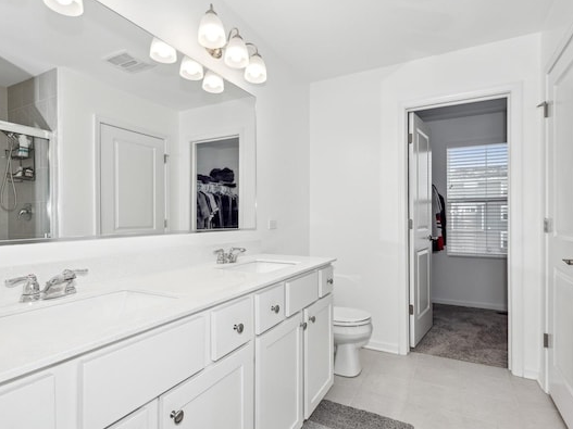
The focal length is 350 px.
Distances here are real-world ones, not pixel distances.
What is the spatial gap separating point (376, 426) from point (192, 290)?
53.8 inches

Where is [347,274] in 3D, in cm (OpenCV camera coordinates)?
(54, 54, 312)

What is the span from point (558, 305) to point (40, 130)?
8.78ft

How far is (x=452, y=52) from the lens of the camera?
2765mm

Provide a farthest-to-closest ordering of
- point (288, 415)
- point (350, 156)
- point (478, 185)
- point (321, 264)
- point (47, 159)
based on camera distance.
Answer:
point (478, 185)
point (350, 156)
point (321, 264)
point (288, 415)
point (47, 159)

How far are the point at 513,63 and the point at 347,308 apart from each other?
2.16 metres

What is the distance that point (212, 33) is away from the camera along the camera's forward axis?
1.77 m

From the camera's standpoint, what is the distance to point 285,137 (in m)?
2.84

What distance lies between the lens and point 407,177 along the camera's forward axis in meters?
2.96

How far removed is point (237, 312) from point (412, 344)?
2.24 m

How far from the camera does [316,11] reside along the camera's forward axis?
222cm

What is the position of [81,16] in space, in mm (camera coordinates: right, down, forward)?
(-804, -773, 1337)

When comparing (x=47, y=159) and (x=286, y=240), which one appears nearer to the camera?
(x=47, y=159)

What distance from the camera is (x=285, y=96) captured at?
2.86m

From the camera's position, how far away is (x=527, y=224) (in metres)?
2.53

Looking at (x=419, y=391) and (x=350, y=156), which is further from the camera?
(x=350, y=156)

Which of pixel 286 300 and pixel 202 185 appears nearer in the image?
pixel 286 300

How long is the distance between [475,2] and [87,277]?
260 centimetres

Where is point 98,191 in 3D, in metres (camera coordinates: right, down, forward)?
(-0.76, -0.09, 1.38)

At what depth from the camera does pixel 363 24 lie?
7.79ft

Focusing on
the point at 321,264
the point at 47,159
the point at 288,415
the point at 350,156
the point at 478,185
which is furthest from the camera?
the point at 478,185

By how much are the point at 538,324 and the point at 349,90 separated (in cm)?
232

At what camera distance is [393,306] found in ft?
9.65
